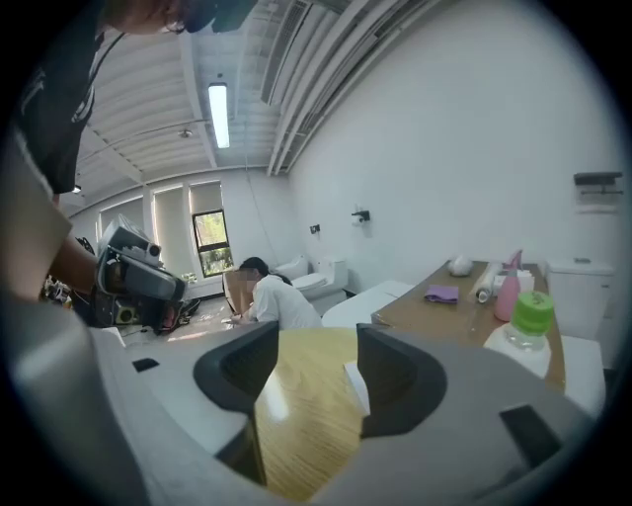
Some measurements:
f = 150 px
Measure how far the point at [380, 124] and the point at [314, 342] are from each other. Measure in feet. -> Roughly 5.1 feet.
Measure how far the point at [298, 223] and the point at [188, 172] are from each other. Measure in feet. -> Roughly 8.2 feet.
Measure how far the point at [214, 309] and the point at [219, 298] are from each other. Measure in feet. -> Roughly 1.7 feet.
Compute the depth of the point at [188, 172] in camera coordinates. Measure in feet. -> Around 7.1 feet.
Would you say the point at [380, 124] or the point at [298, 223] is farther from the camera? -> The point at [298, 223] is the farther one.
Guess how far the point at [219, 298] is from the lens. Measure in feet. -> I'd say 8.3 feet.
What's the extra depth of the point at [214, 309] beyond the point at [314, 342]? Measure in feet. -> About 5.7 feet.
